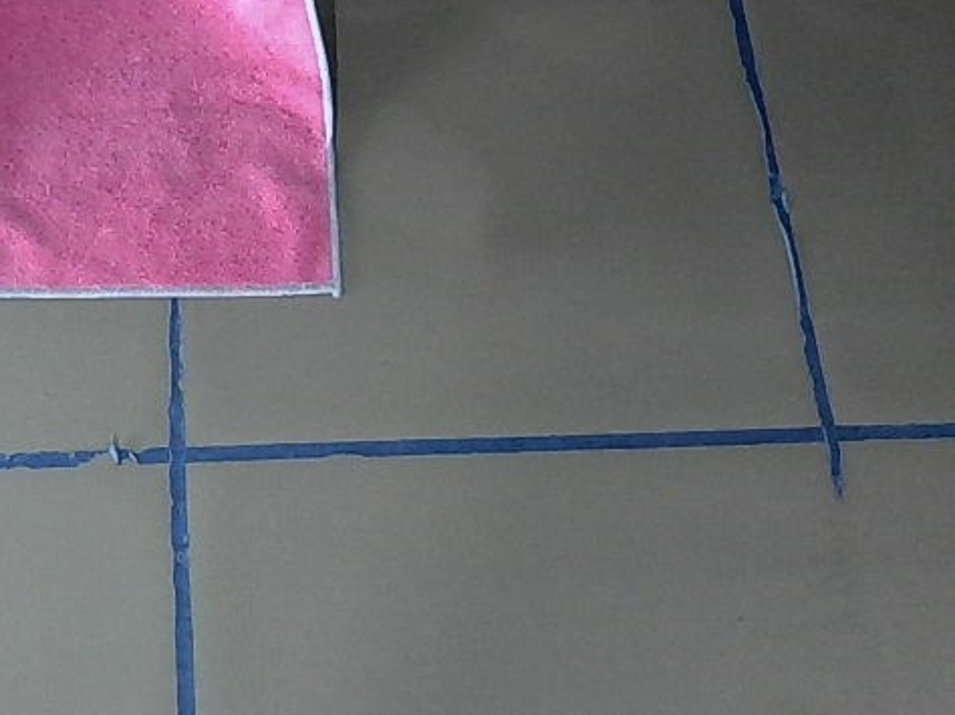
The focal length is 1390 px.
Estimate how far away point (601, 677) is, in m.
0.79
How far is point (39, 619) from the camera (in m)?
0.79
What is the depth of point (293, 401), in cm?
84.8
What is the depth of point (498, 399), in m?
0.85
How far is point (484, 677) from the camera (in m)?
0.79
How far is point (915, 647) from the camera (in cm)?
80.8
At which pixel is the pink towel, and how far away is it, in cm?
(127, 129), 91.8 cm
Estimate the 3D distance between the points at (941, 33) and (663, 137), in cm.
22.8
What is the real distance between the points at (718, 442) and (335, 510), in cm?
24.0
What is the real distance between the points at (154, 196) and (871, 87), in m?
0.50
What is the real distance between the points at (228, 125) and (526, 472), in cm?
29.6
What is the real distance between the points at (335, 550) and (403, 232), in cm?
21.3
